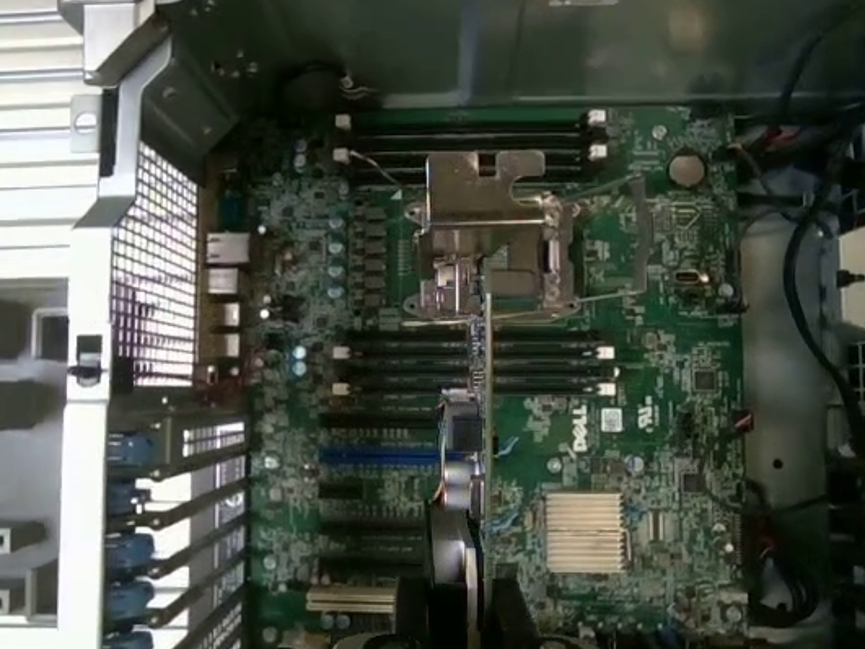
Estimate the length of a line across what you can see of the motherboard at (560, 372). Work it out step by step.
Real size ≈ 29.1 cm
Opposite edges: (245, 385), (741, 366)
Size in pixels = √((741 − 245)² + (385 − 366)²) = 496 px
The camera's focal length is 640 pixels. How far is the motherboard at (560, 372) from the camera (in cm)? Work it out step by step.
Distance from the camera = focal length × real size ÷ size in pixels = 640 × 29.1 ÷ 496 = 37.5 cm
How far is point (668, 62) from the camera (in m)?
0.335
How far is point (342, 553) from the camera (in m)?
0.375
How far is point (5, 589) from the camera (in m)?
0.379
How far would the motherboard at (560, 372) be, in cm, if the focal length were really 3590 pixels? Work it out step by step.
Distance from the camera = focal length × real size ÷ size in pixels = 3590 × 29.1 ÷ 496 = 210.6 cm
